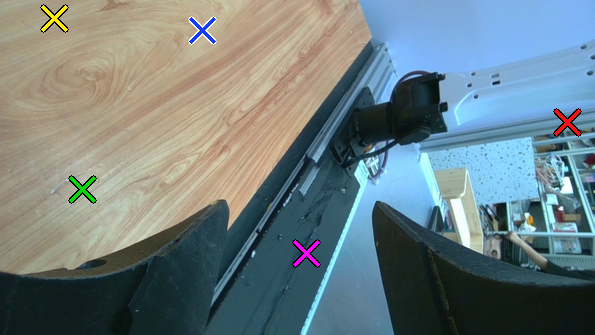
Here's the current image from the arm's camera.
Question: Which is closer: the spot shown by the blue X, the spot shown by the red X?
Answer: The spot shown by the blue X

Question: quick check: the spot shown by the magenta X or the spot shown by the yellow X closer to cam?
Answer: The spot shown by the yellow X

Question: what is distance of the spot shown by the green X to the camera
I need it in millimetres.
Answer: 197 mm

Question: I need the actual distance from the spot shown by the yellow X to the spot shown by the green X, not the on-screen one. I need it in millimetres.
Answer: 113 mm

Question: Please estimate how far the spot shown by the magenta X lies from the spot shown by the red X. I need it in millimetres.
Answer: 669 mm

